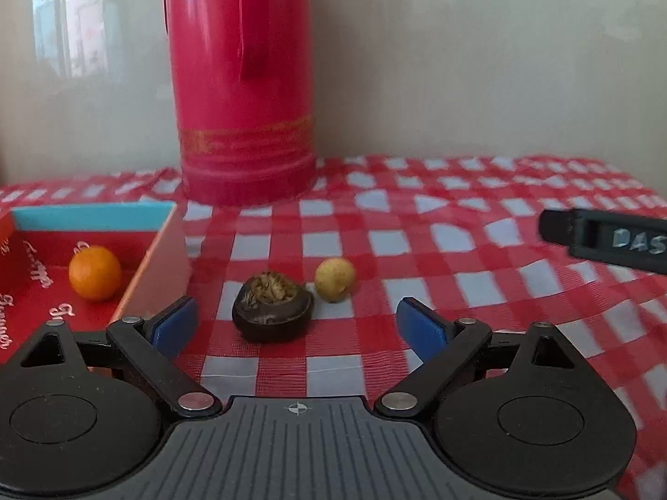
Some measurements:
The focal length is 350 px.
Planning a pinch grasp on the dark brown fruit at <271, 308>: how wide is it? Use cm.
That'd be about 4.3 centimetres.
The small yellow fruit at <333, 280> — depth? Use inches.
Around 8.2 inches.
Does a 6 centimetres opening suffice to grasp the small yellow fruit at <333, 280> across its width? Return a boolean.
True
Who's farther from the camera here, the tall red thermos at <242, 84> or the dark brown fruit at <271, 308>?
Probably the tall red thermos.
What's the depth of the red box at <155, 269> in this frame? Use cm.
The red box at <155, 269> sits about 17.0 centimetres away.
